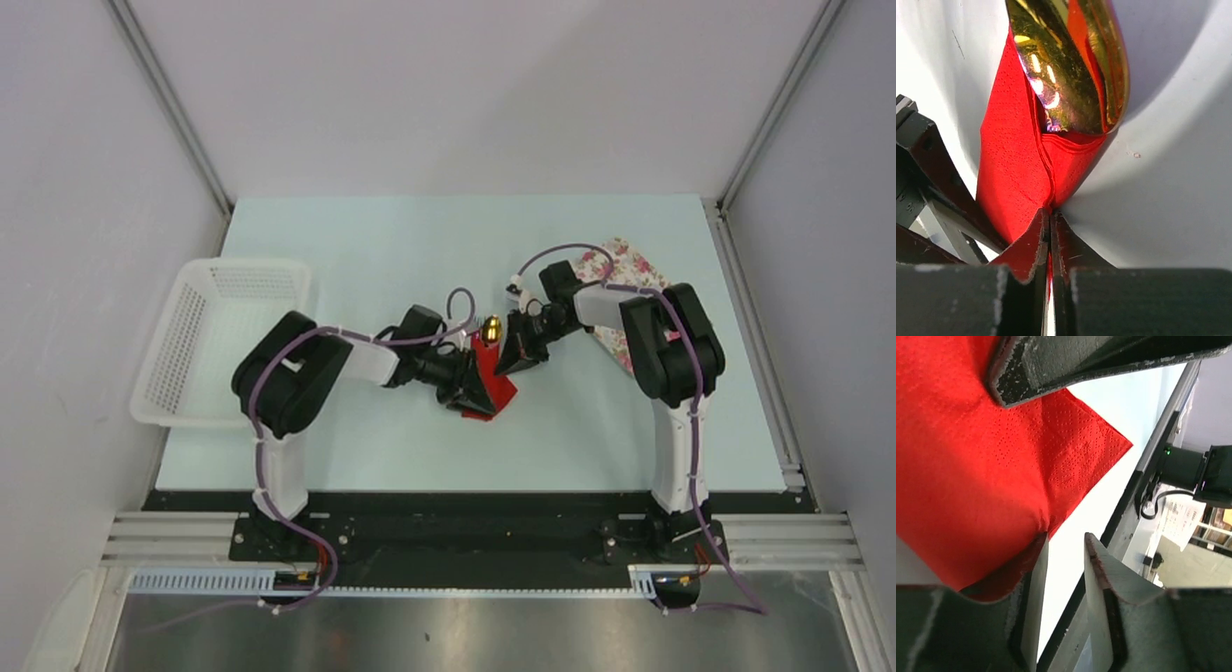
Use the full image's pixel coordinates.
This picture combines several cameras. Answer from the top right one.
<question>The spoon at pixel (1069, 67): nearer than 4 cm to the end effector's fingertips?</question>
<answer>Nope</answer>
